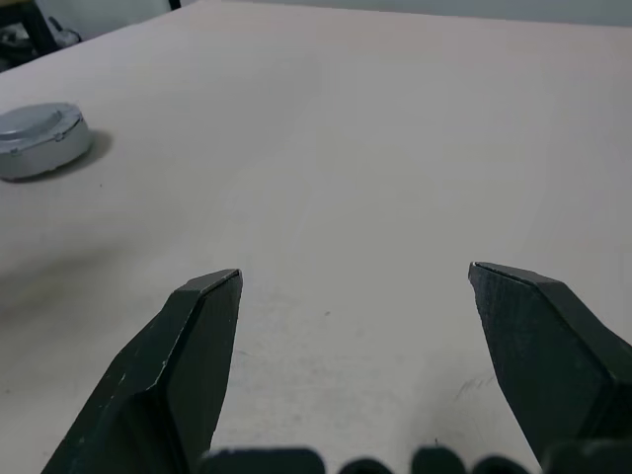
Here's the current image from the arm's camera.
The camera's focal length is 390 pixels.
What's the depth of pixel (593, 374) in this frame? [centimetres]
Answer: 6.1 cm
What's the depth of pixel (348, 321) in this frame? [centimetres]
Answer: 20.2 cm
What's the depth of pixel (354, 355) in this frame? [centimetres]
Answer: 18.8 cm
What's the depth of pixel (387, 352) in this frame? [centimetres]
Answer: 18.7 cm
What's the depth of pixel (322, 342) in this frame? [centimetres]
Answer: 19.5 cm
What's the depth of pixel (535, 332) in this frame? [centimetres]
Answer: 7.5 cm
